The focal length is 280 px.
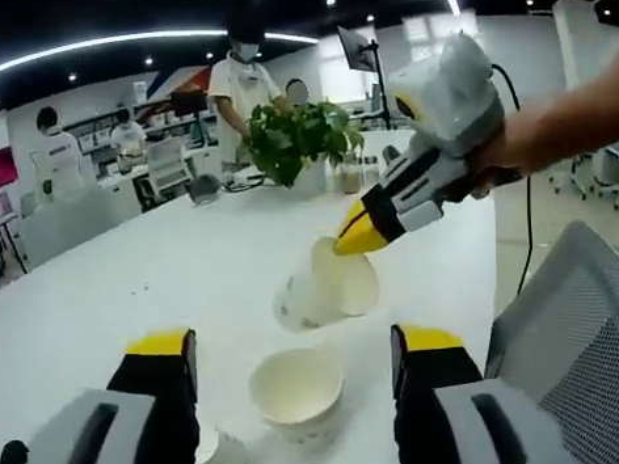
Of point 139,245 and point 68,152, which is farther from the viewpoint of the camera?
point 68,152

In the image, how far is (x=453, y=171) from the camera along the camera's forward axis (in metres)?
0.18

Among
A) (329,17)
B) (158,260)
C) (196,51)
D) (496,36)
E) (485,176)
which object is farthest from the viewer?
(196,51)

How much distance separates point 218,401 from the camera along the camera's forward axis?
0.28 m

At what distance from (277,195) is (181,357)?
877mm

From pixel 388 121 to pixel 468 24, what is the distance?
3.88 metres

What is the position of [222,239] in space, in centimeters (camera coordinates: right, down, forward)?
(-22.4, 2.1, 69.3)

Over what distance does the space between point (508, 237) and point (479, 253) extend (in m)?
1.82

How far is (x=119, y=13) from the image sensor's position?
6.788 feet

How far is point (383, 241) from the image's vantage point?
225mm

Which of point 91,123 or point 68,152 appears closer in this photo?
point 68,152

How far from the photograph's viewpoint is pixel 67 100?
3.13 meters

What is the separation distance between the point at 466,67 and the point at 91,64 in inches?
220.10

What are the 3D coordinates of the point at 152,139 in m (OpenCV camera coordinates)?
(-3.039, -1.734, 4.551)

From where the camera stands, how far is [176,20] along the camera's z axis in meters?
2.89

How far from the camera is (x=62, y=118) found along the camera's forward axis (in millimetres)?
3105

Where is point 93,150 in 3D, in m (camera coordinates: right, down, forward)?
(-3.802, -1.338, 3.652)

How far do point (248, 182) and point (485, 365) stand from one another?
3.527 feet

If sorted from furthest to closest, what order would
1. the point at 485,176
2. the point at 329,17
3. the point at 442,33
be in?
the point at 329,17 > the point at 442,33 > the point at 485,176

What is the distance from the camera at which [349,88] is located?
5.07m

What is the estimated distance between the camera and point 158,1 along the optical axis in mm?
2256

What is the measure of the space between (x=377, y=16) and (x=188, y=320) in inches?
234.79

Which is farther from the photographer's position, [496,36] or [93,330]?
[496,36]
